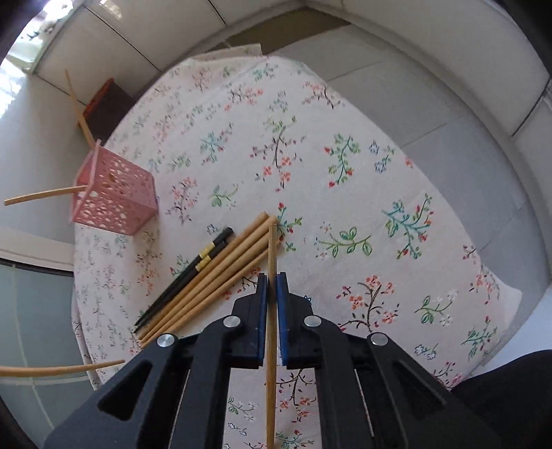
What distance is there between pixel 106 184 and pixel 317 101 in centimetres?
24.2

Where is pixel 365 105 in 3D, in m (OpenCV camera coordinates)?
(0.245, -0.323, 0.453)

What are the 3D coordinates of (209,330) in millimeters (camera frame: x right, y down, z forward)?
(-25, 40, 74)

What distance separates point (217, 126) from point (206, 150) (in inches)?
1.42

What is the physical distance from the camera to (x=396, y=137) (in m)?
0.410

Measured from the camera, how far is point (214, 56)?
1.108 feet

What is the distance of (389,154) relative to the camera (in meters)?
0.158

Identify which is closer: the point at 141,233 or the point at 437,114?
the point at 141,233

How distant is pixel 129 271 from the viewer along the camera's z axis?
243mm

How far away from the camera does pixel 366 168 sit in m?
0.165

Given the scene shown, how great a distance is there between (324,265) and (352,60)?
703mm

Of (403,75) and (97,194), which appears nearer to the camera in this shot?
(97,194)

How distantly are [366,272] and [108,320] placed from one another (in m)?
0.376

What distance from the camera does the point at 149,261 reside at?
9.10 inches

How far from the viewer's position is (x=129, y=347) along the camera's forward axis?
0.219 m

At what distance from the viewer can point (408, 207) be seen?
0.146 meters

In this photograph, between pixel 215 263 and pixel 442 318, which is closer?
pixel 442 318
